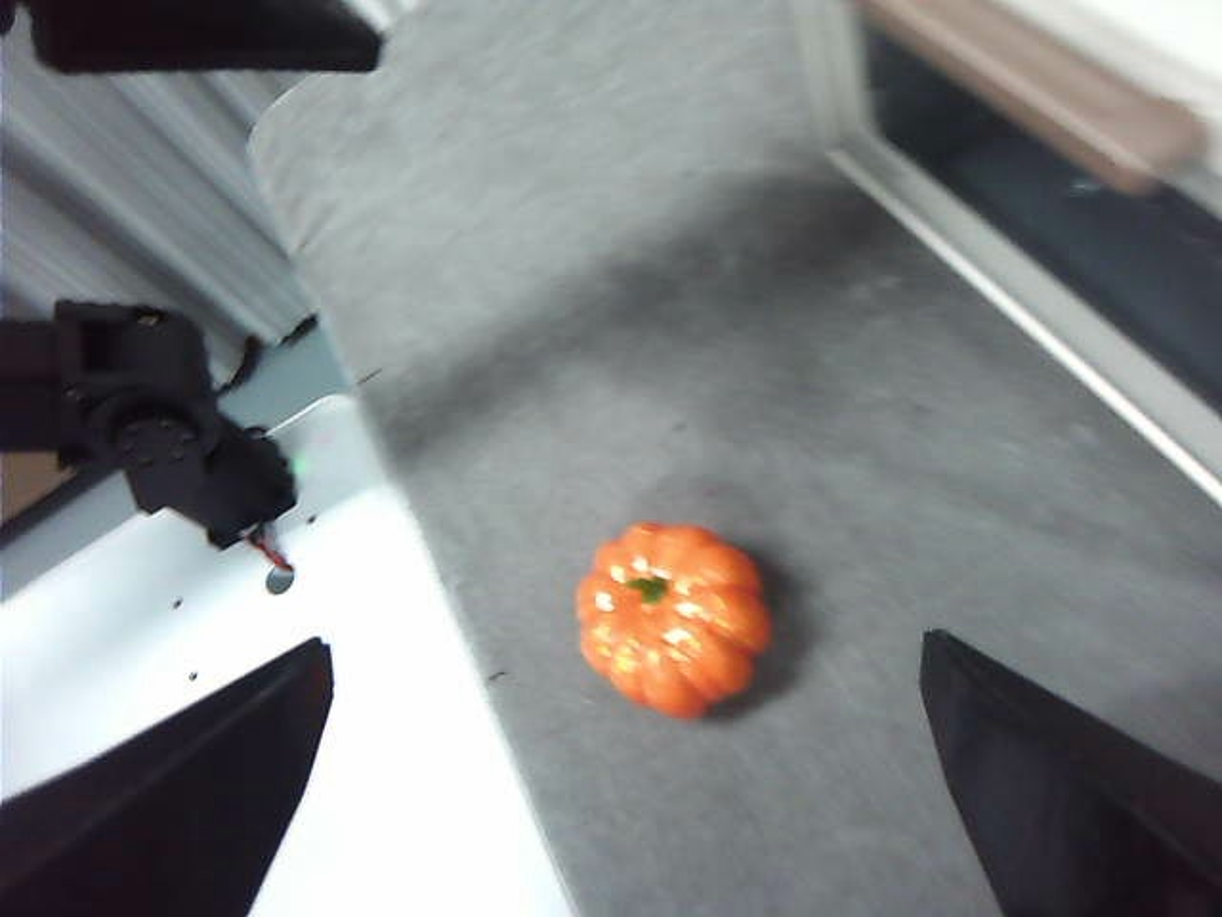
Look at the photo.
For the pumpkin, the width is eight centimetres.
The pumpkin is at a depth of thirty-six centimetres.
